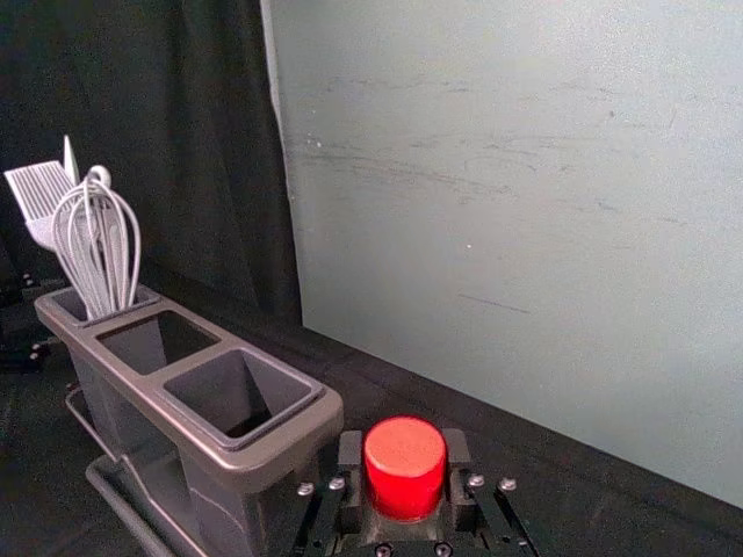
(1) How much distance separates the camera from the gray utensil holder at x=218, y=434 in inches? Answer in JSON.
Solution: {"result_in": 7.1}
